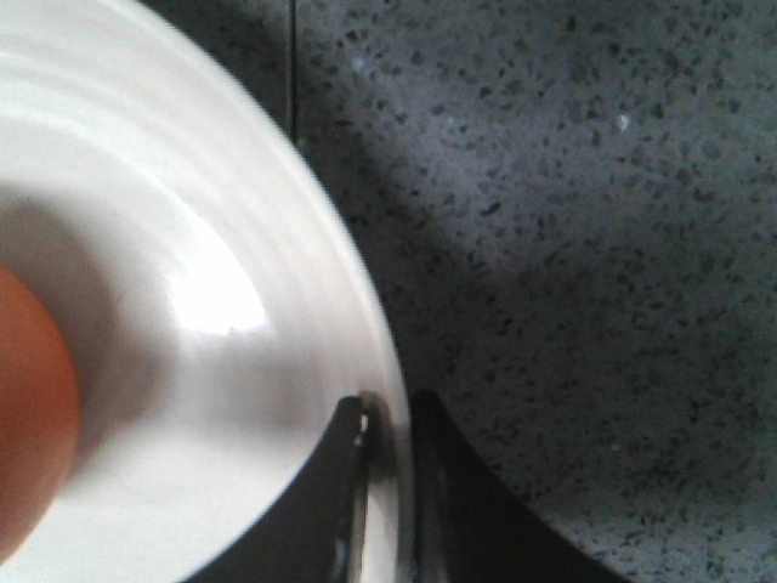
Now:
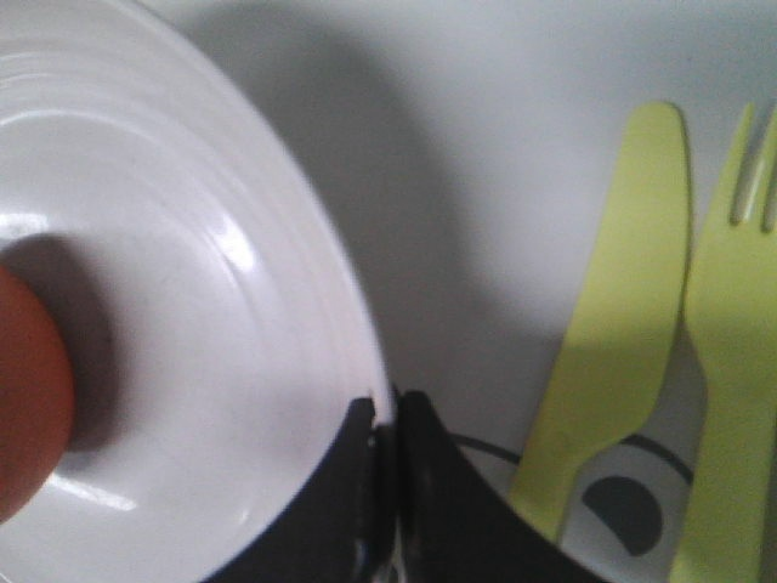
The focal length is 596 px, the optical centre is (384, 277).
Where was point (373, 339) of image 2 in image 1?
moved
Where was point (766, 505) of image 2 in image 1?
out of view
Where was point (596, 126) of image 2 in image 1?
out of view
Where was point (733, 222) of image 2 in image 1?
out of view
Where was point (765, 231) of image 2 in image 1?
out of view
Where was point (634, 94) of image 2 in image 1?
out of view
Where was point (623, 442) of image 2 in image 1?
out of view
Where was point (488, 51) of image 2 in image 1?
out of view
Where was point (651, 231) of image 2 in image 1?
out of view
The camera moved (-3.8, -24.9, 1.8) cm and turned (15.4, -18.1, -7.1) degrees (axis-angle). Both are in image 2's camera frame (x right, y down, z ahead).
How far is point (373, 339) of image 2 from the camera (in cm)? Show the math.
In image 1: it moved, so can't triangulate
Estimated depth ~ 11.8 cm
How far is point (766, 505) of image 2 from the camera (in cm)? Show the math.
In image 1: out of view, so can't triangulate
Estimated depth ~ 11.7 cm
